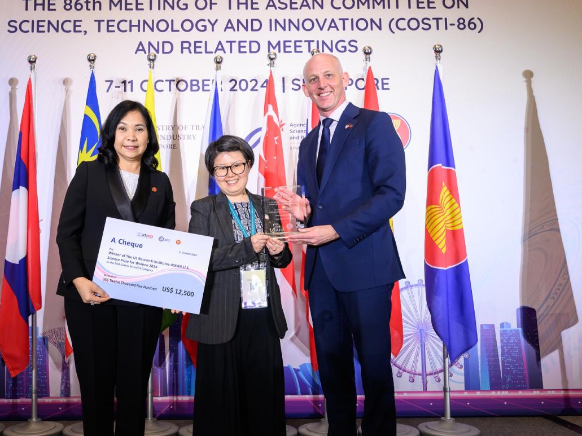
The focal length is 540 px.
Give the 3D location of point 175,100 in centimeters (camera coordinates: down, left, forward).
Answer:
(-85, 84, 388)

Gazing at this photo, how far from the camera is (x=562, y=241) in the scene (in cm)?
401

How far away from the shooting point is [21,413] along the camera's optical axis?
355cm

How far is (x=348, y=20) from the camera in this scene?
13.3ft

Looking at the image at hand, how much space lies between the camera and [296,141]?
389 cm

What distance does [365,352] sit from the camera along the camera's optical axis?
2198 millimetres

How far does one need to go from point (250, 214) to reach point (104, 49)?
2.34 metres

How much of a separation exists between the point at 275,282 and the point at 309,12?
254 cm

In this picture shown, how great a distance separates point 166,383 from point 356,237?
224 cm

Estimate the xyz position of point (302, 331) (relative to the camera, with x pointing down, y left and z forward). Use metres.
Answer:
(0.80, -0.08, 3.80)

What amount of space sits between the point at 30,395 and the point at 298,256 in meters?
2.12

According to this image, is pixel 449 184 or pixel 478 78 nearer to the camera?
pixel 449 184

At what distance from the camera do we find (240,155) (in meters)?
2.22

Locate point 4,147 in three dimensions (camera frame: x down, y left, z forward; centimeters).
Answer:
(-50, 204, 370)

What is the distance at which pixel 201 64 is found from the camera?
12.9 feet

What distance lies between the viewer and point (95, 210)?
2152 mm

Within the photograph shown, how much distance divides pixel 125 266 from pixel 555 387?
130 inches

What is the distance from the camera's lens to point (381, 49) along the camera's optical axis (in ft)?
13.3

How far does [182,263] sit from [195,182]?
1868mm
